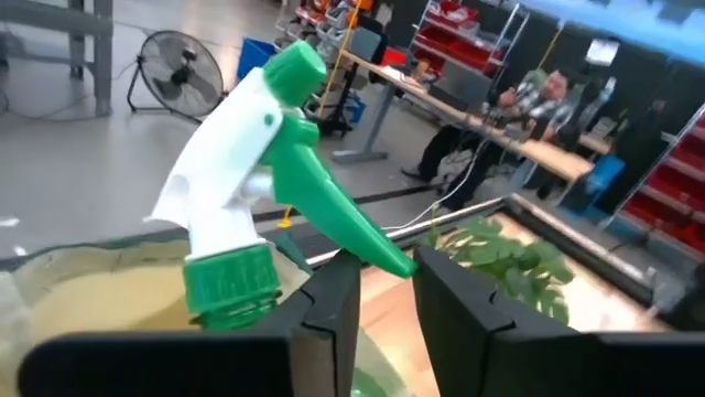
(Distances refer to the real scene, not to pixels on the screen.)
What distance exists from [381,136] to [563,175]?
227.6 cm

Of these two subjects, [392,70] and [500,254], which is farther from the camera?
[392,70]

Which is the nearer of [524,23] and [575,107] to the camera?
[575,107]

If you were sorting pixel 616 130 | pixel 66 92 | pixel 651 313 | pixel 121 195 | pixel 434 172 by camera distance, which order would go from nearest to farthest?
pixel 651 313, pixel 121 195, pixel 66 92, pixel 434 172, pixel 616 130

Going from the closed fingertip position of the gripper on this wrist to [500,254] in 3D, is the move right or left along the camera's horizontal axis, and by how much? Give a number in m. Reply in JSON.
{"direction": "right", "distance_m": 0.128}

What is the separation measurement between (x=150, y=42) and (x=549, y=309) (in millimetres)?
2830

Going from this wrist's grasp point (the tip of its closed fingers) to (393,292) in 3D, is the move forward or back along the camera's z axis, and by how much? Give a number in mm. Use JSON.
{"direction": "forward", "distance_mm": 319}

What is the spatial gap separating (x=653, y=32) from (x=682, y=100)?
39.42 inches

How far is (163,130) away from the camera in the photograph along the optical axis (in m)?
2.322

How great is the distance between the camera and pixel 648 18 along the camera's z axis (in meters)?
4.029

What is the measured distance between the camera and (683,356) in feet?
0.115

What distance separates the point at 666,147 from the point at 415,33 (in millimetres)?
3477

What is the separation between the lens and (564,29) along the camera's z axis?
443.9 cm

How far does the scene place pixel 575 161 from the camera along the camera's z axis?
2267 millimetres

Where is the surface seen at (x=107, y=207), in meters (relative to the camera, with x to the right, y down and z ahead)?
(-1.106, 0.026, 1.576)

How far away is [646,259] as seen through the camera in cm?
342.7

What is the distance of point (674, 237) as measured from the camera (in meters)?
3.714

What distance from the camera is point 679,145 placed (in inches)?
141.66

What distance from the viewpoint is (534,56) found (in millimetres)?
4670

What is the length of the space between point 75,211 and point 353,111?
2.556 metres

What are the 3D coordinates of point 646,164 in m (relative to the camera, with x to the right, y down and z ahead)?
(3.085, -0.393, 3.745)

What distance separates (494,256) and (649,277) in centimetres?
63.9

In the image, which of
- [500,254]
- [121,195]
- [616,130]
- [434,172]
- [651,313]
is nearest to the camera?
[500,254]

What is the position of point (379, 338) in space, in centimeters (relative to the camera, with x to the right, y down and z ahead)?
(2.4, 13.7, 36.0)

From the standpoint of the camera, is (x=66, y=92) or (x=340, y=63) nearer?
(x=66, y=92)

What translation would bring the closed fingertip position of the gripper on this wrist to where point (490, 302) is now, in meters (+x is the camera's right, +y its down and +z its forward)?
(0.016, 0.000, -0.042)

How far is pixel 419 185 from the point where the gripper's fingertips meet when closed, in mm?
3094
